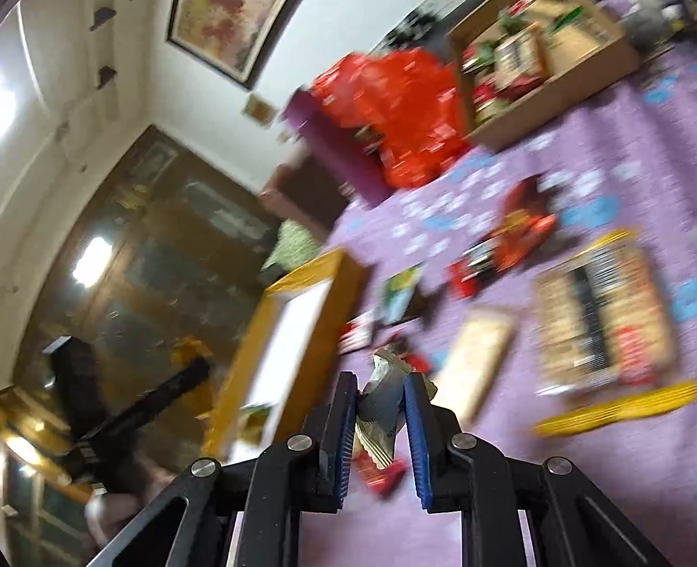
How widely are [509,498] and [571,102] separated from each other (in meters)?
0.301

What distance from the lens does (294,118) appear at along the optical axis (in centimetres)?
42.0

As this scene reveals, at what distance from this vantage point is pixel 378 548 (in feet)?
0.510

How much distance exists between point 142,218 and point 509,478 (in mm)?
3551

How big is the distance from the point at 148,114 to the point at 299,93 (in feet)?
11.864

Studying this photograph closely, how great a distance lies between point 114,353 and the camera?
7.995 ft

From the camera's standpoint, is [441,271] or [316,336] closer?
[441,271]

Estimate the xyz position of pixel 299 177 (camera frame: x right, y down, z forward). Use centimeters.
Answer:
(-23.6, -49.5, 143.3)

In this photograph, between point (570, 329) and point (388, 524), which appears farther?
point (388, 524)

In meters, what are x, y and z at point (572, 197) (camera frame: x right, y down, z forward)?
(0.159, -0.065, 0.183)

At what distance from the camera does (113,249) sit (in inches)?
101.19

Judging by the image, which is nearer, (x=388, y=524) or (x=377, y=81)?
(x=388, y=524)

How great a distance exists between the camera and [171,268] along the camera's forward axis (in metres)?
2.874

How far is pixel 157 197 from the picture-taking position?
2.868 meters

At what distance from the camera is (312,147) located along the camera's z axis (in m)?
0.454

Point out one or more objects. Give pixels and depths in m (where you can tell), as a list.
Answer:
- purple tablecloth [681,160]
- small silvery-green sachet [383,404]: 0.116 m

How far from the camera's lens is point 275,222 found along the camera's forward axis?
352.5cm

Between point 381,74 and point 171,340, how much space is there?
10.261 ft
